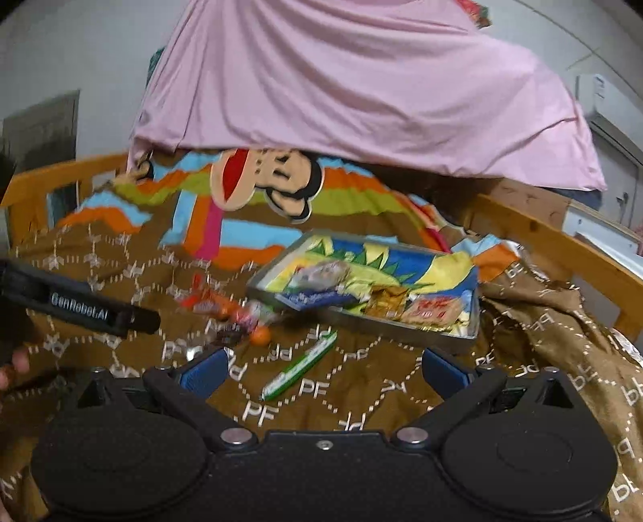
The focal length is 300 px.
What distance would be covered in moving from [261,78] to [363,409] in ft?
3.21

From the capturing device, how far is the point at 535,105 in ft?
1.95

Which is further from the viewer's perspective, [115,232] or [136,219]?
[136,219]

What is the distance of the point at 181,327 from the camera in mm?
333

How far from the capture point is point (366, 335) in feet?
1.32

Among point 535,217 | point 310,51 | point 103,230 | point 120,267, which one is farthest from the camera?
point 310,51

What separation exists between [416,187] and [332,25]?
61.5 centimetres

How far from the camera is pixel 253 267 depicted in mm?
532

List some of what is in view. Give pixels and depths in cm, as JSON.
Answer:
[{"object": "bed rail", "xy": [563, 249], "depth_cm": 41.8}]

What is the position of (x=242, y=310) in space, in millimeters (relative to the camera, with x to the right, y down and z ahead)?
(-118, 49, 415)

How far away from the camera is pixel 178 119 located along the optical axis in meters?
0.81

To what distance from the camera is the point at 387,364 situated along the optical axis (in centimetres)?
34.6

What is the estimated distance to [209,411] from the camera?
0.06 m

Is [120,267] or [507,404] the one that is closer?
[507,404]

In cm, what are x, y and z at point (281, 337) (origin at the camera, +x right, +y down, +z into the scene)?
(-5.8, 8.0, 38.8)

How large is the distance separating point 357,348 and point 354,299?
8.9 centimetres

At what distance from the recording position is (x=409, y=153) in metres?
0.75

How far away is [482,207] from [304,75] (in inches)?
25.99
